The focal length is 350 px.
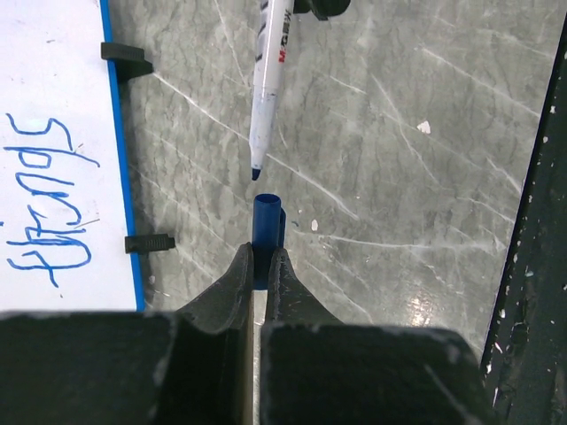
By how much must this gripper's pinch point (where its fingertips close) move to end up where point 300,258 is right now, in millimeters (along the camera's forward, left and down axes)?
(113, -20, 16)

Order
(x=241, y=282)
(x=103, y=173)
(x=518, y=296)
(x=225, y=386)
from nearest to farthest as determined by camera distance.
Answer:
(x=225, y=386) < (x=241, y=282) < (x=518, y=296) < (x=103, y=173)

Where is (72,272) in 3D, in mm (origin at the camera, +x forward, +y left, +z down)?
(247, 151, 41)

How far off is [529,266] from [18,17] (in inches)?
15.81

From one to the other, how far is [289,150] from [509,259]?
0.173m

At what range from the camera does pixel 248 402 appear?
7.9 cm

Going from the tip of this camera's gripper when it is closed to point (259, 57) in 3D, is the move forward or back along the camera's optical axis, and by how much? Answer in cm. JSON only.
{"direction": "back", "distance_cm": 3.9}

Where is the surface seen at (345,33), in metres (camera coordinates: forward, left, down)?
(0.263, -0.048, -0.139)

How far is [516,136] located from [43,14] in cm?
35.6

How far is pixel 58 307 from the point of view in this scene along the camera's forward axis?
0.241 meters

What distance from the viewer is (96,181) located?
26.1 cm

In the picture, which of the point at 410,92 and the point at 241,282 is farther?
the point at 410,92

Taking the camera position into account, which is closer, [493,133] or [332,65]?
[493,133]

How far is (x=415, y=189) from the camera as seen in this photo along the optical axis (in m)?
0.248

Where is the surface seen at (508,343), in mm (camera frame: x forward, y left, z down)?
(231, -152, 87)

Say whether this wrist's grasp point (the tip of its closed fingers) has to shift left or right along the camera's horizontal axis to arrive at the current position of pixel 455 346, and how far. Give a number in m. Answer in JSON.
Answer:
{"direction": "right", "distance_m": 0.023}

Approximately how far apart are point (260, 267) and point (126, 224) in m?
0.188

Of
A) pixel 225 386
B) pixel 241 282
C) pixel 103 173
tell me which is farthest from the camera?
pixel 103 173

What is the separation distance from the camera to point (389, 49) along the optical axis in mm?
256

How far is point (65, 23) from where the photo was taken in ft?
0.868

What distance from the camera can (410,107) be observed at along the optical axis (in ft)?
0.823

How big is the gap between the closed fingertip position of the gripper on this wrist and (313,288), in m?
0.120

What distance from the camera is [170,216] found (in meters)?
0.286

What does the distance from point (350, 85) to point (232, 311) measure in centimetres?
22.5

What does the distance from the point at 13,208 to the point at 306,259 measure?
209 mm

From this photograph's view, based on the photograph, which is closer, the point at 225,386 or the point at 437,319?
the point at 225,386

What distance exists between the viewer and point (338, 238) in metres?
0.258
